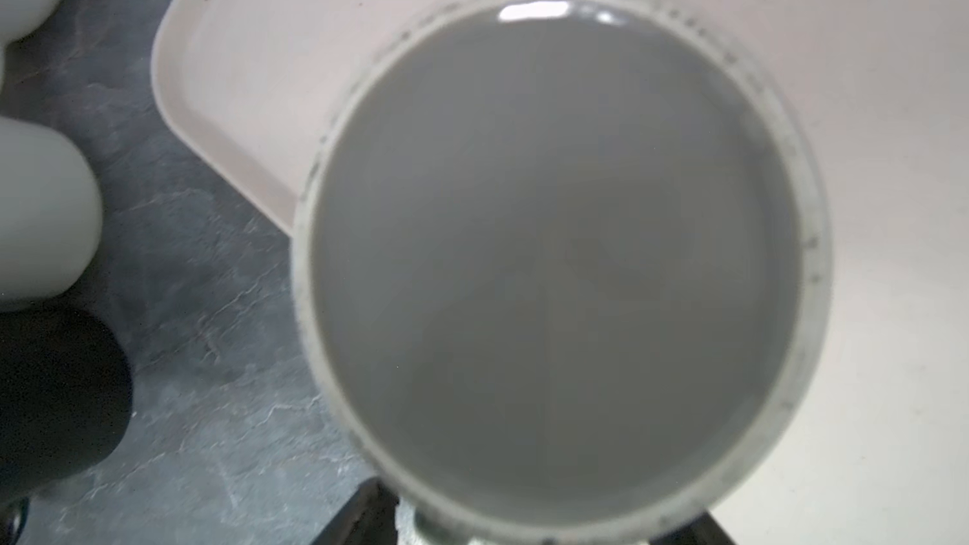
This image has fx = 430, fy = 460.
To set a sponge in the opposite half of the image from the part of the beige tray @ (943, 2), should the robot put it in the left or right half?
left
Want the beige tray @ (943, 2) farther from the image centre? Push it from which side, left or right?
left
